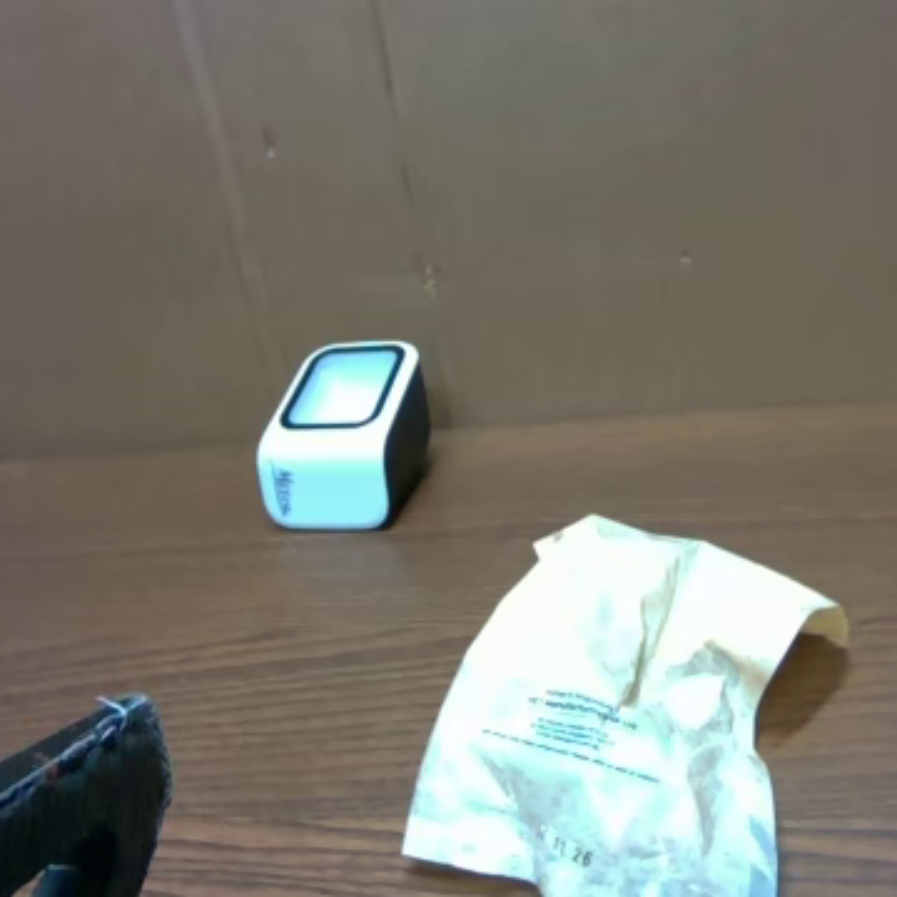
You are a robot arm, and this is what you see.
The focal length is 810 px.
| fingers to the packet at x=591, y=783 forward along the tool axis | 12.7 cm |
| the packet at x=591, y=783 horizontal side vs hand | right |
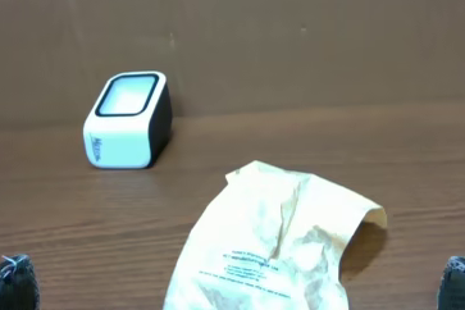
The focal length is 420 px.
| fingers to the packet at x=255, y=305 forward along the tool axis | 12.4 cm |
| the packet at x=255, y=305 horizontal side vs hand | right |
